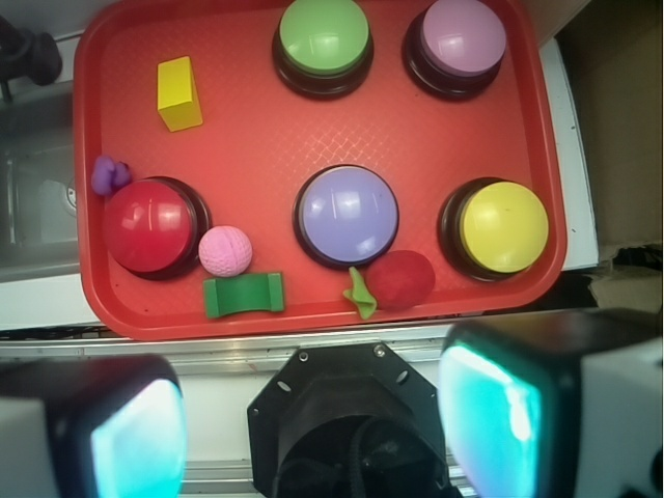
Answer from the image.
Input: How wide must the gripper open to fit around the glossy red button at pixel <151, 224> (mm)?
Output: I'd say 82 millimetres.
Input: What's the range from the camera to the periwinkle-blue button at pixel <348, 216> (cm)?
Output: Looks like 29.3 centimetres.
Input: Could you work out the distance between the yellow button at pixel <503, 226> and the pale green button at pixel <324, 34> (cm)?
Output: About 22.6 centimetres, straight-line.
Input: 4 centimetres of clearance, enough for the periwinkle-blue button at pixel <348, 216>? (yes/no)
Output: no
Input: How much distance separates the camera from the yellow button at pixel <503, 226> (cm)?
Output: Looks like 28.5 centimetres.
